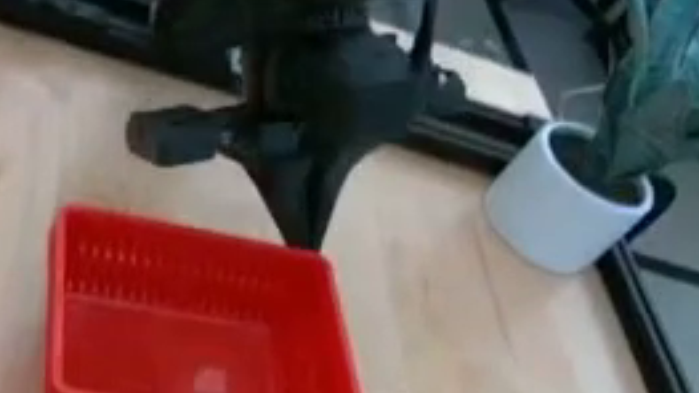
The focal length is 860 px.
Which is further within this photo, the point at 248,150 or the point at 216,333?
the point at 216,333

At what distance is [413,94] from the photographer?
1.370ft

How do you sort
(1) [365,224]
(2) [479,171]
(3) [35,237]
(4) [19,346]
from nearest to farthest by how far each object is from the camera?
(4) [19,346], (3) [35,237], (1) [365,224], (2) [479,171]

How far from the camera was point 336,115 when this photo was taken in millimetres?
421

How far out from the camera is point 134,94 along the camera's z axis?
1.986 feet

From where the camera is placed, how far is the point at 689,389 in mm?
658

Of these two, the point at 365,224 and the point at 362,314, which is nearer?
the point at 362,314

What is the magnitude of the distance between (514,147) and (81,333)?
1.471 ft

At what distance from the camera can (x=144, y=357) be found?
1.468 ft

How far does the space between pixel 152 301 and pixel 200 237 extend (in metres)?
0.049

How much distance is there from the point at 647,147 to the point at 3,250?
1.446 ft

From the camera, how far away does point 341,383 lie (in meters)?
0.421

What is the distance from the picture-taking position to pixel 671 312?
2.454 meters

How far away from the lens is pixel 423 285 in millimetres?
619

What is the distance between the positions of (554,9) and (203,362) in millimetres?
3213

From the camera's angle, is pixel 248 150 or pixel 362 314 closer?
pixel 248 150

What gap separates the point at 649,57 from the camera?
64.6cm

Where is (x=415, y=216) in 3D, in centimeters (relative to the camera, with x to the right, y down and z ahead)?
(4.6, 1.6, 67.1)

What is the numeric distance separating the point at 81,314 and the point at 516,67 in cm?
268.4

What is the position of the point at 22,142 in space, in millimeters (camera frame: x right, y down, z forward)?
(-205, -36, 518)

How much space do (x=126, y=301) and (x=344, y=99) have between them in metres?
0.159

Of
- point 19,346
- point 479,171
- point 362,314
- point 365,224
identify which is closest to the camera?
point 19,346

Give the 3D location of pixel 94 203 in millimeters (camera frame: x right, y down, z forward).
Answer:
(-157, 3, 514)
